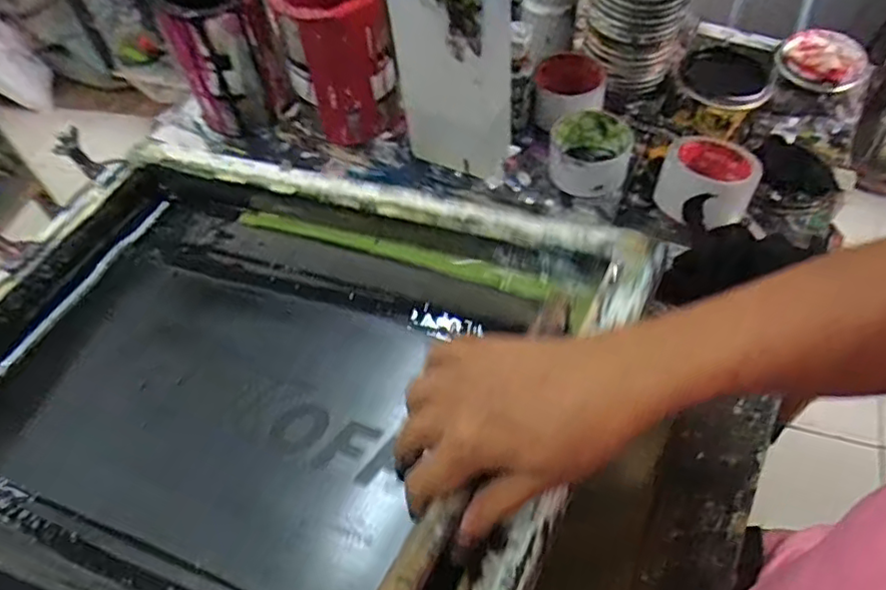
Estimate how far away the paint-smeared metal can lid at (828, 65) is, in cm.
76.4
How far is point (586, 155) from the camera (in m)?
0.638
